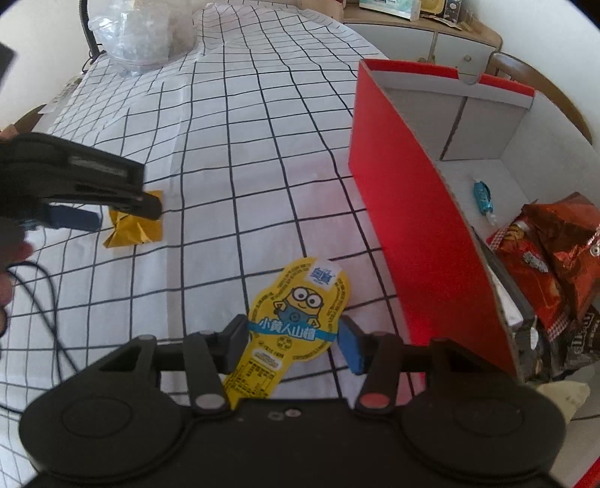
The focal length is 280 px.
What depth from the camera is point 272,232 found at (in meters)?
0.214

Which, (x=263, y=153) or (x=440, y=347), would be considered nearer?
(x=440, y=347)

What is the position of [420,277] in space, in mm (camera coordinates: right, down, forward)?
(67, 12, 138)

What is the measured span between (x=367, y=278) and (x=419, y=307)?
5.2 centimetres

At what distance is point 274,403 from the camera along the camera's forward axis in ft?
0.185

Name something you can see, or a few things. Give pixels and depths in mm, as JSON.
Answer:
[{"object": "red box", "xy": [412, 225], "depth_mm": 136}]

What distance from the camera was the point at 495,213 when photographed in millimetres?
217

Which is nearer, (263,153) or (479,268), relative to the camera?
(479,268)

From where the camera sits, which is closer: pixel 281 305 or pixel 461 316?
pixel 461 316

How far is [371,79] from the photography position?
14.0 centimetres

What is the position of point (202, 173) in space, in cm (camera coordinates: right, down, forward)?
(-8.6, -7.7, 24.5)

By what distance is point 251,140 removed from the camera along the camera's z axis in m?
0.269

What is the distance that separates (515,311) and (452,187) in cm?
14.8

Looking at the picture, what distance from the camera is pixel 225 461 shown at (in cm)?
3.9

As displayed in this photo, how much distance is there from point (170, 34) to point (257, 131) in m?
0.379

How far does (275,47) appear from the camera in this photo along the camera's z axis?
0.415 metres

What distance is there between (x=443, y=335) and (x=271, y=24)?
0.701 meters

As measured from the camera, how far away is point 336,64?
14.34 inches
